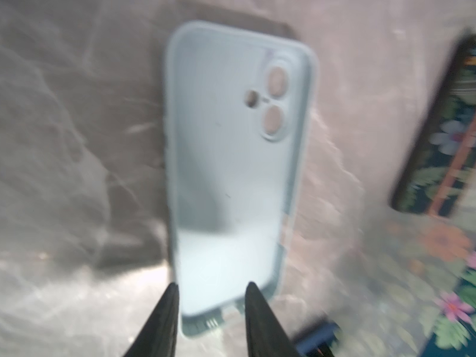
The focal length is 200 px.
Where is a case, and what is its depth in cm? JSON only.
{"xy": [235, 154], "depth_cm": 10.3}
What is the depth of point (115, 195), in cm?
8.3
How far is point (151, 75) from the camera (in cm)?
7.7
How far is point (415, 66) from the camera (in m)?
0.151
